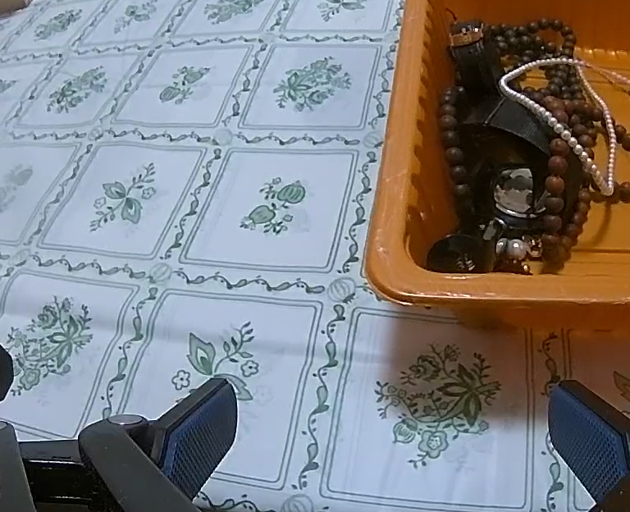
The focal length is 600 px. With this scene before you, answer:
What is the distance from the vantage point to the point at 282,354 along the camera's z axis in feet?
0.802

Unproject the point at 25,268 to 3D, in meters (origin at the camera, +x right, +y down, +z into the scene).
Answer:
(-0.153, 0.007, 0.297)

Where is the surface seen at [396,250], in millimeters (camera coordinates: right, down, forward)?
(26, -2, 195)

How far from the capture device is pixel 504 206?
0.848ft

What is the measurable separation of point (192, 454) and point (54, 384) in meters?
0.171

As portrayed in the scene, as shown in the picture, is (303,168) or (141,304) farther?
(303,168)

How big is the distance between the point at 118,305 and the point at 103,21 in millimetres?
307

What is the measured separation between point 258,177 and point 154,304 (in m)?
0.093

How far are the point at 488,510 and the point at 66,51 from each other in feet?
1.451

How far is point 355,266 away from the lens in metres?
0.272

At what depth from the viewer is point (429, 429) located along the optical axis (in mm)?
215

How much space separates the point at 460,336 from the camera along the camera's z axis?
0.794ft

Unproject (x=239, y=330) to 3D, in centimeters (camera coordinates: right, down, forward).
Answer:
(-3.2, 3.1, 25.5)

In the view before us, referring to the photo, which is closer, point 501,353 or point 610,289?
point 610,289

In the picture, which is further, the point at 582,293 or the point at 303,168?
the point at 303,168

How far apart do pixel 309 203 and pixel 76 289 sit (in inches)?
4.83

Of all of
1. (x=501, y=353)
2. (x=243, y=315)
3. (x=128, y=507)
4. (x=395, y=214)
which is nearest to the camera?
(x=128, y=507)

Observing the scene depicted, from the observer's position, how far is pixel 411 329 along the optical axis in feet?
0.812

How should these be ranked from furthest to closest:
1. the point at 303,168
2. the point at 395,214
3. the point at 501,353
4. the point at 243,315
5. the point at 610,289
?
the point at 303,168 > the point at 243,315 > the point at 501,353 > the point at 395,214 > the point at 610,289

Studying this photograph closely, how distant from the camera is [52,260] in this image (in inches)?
11.73

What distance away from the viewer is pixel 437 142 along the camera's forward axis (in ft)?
0.820

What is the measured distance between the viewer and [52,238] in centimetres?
31.0

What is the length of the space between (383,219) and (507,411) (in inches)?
3.37
